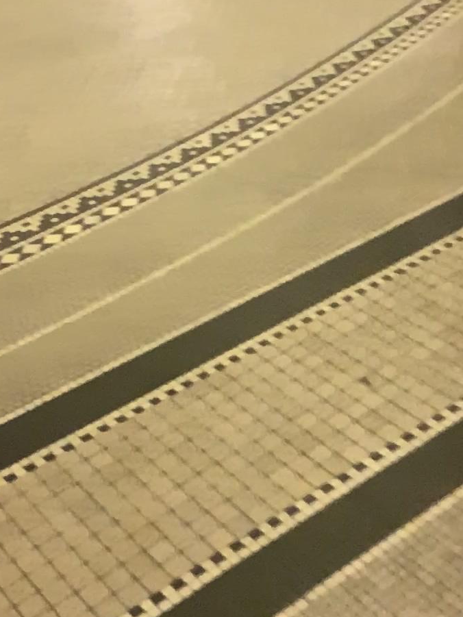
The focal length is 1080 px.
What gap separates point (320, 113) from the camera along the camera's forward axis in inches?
127

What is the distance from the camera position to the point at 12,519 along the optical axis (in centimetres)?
188

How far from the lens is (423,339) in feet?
7.29

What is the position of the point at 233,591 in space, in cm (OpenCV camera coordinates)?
(0, 44, 170)

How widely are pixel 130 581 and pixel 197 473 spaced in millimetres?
268

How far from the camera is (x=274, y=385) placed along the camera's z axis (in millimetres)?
2136

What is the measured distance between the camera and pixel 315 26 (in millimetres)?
3872

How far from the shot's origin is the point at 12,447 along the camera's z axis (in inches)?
80.2

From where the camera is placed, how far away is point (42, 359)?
2270 millimetres

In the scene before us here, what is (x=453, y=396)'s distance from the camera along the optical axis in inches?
81.0

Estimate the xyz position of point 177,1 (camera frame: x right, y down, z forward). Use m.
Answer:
(-0.22, -1.22, 4.25)

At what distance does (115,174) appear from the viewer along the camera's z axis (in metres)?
2.98

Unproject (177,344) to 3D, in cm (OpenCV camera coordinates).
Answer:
(-11, 8, 227)
